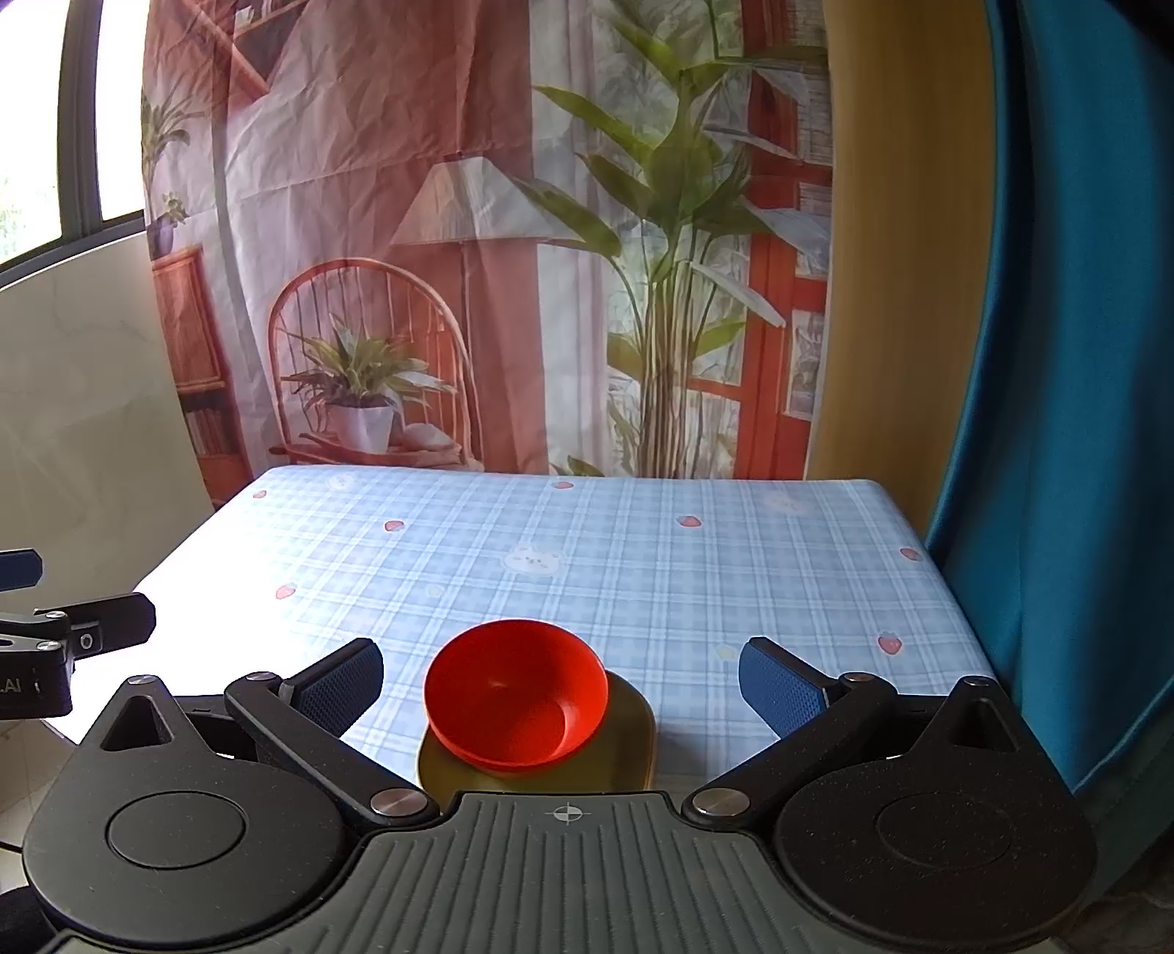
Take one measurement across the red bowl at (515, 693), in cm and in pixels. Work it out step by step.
Actual size ≈ 11.6 cm
Edges: (423, 696), (607, 696)
Size in pixels = 607 − 423 = 184 px
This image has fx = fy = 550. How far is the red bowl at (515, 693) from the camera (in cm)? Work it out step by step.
Depth = focal length × actual size ÷ size in pixels = 550 × 11.6 ÷ 184 = 34.7 cm
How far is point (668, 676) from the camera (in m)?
0.446
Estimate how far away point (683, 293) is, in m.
0.689
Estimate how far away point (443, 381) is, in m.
0.855
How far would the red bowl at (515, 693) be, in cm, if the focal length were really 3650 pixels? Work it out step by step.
Depth = focal length × actual size ÷ size in pixels = 3650 × 11.6 ÷ 184 = 230.1 cm
